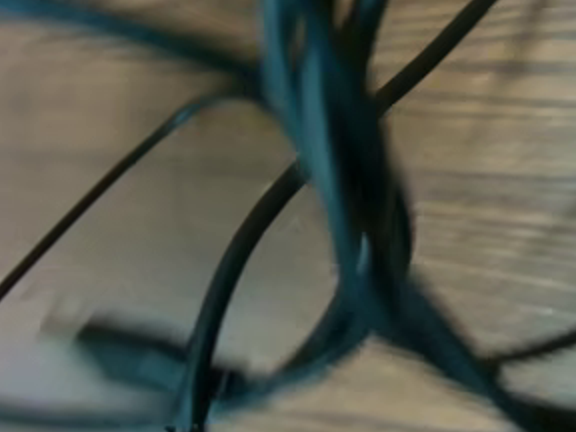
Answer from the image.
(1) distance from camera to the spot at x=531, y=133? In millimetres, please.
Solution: Roughly 187 mm.
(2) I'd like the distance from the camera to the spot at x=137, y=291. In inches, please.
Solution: It's 14.5 in away.
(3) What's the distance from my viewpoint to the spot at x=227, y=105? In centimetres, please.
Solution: Roughly 28.4 cm.
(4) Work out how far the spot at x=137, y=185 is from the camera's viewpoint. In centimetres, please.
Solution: About 34.6 cm.
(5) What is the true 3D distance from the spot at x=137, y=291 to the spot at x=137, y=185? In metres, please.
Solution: Straight line: 0.061 m.
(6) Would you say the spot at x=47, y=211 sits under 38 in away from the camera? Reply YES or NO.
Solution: YES.
